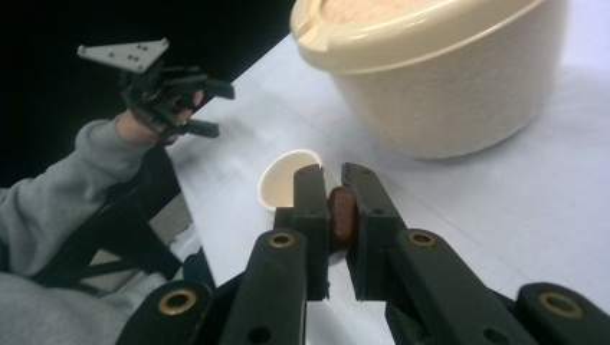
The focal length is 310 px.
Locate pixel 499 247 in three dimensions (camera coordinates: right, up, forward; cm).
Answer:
(13.7, -5.3, 21.8)

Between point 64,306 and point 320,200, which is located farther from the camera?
point 64,306

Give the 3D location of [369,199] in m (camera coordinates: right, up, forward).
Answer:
(0.018, -0.008, 0.086)

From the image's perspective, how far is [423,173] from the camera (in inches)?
11.16

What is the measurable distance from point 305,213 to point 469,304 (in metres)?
0.041

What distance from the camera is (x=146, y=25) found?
1.048 m

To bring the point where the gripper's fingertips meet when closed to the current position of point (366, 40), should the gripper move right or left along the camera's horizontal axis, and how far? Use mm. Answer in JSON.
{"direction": "right", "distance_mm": 27}

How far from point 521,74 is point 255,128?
1.135 ft

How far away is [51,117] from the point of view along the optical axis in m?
1.023

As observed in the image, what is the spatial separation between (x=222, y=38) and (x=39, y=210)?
942mm

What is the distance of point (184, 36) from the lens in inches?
44.45

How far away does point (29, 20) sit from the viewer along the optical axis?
2.938 ft

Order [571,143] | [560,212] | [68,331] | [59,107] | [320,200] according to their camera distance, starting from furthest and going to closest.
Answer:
[59,107], [68,331], [571,143], [560,212], [320,200]

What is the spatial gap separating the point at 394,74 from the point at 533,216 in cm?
14.2

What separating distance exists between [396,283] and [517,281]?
0.178 meters

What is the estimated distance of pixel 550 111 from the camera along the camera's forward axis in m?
0.259

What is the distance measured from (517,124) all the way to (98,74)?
1.212m

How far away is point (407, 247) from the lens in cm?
6.8

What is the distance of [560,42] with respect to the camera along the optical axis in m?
0.208

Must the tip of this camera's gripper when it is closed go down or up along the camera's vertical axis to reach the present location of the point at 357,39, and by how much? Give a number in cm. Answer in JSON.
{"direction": "up", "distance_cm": 8.6}

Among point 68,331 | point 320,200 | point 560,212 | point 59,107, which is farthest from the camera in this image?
point 59,107

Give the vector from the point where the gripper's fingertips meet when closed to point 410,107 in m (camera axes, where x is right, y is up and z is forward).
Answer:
(0.066, 0.052, 0.108)

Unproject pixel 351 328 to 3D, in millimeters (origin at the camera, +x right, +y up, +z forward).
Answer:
(36, -118, 235)

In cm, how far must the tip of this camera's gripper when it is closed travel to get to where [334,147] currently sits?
25.6

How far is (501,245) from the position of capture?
8.61 inches

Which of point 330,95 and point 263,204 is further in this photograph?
point 330,95
